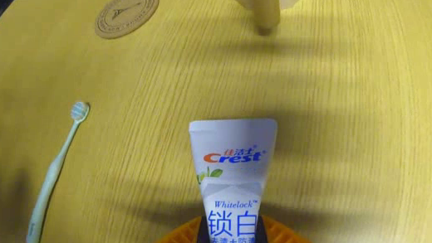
[request] Which is the more faraway one, point (309, 49) or the toothpaste at (233, 170)?
[reply] point (309, 49)
[request] Is the gap between the camera and point (320, 129) smaller than 4 inches? (yes/no)
[reply] no
[request] Need the closer of point (345, 63) and point (378, 204) to the camera.
[reply] point (378, 204)
[request] In this picture, how far from the camera is point (294, 32)?
[reply] 8.7 inches
[request] Could you estimate how far point (385, 39) is from the camera?
[reply] 7.6 inches
[request] Estimate how far the toothpaste at (233, 170) lies from point (345, 63) in the physical scene.
[reply] 5.8 inches
[request] Are the camera and point (22, 218) separated by more than 4 inches? (yes/no)
[reply] yes
